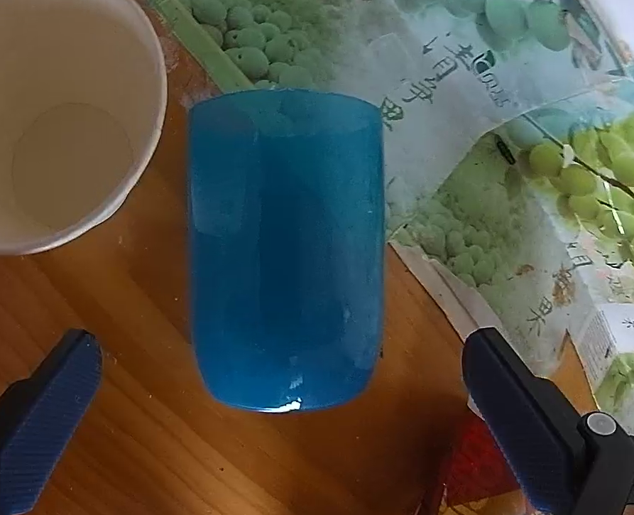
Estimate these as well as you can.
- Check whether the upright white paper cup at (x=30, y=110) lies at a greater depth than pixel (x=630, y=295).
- no
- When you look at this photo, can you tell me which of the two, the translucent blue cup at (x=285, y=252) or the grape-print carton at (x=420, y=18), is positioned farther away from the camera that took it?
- the grape-print carton
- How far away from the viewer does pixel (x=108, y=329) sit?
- 6.3 inches
